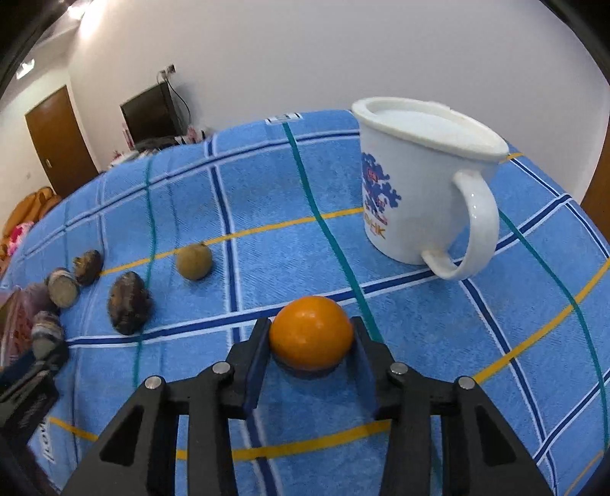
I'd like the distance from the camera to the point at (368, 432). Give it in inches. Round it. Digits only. 3
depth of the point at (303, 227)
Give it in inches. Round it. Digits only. 8
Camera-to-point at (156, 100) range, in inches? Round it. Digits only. 42
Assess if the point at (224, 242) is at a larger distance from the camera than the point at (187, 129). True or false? false
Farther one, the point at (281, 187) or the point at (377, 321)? point at (281, 187)
